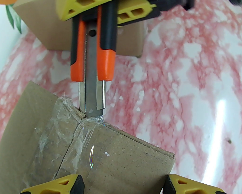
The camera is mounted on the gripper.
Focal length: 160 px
Is the utility knife at (92,53) less than 0.05m away from where the picture was taken?
A. No B. Yes
=> A
Where along the depth axis is the express box at (121,162), counting from the camera?
A. 0.059m B. 0.088m
=> B
Which one is farther, camera-wise: the point at (104,179) or the point at (6,58)?
A. the point at (104,179) B. the point at (6,58)
=> B
Can you tell how far the point at (209,93) is from the camera?
A. 0.261m B. 0.164m C. 0.065m D. 0.103m
=> A
